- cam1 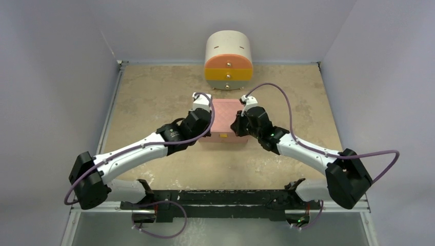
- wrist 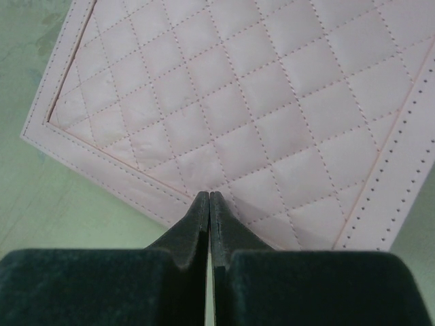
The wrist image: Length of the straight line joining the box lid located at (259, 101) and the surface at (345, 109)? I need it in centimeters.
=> 4.0 cm
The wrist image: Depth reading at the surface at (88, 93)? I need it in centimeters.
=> 18.4 cm
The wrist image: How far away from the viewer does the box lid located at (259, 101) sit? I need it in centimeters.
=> 14.8 cm
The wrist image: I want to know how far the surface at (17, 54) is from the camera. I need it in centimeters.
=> 36.3 cm
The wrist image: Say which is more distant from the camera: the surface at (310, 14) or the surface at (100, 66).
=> the surface at (100, 66)
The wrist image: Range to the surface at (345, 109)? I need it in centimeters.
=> 13.3 cm
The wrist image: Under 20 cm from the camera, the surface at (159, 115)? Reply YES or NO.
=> YES
